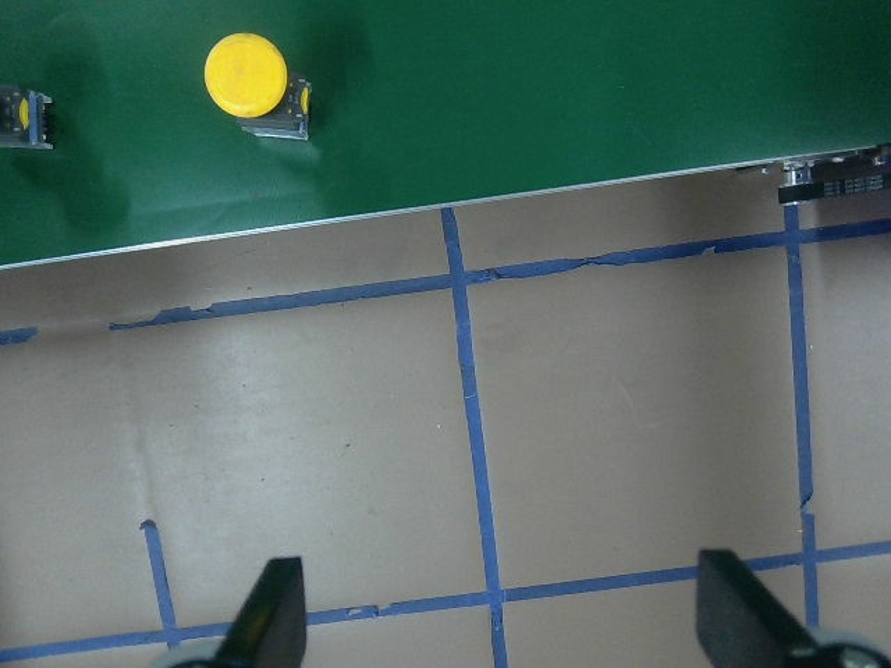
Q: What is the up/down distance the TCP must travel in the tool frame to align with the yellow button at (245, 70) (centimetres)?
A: 16.9 up
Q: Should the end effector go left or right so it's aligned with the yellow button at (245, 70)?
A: left
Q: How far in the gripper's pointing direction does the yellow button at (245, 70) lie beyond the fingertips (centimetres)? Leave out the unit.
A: 17.7
